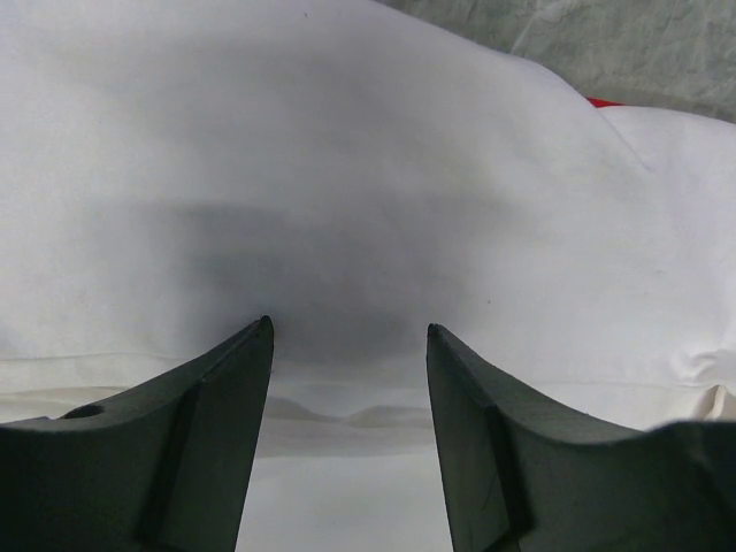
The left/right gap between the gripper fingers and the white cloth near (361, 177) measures 4 millimeters right.
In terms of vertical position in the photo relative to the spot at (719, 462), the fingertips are further up.
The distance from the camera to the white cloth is 150 millimeters.
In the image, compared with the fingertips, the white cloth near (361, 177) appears higher.
